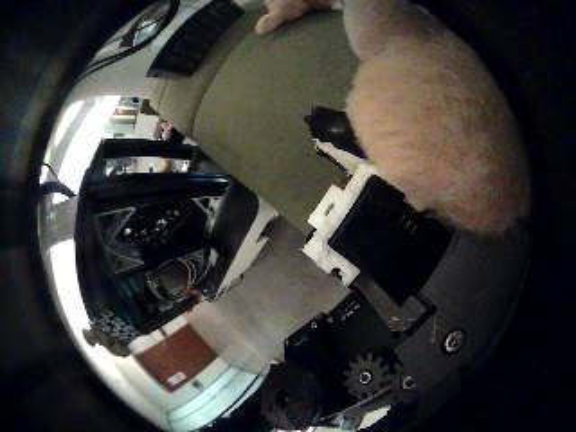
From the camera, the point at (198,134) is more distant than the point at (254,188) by 4.4 cm.
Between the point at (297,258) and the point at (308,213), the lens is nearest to the point at (308,213).
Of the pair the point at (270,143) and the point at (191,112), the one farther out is the point at (191,112).
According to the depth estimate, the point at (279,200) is 19.0 cm from the camera.
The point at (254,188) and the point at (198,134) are 21.6 cm apart.
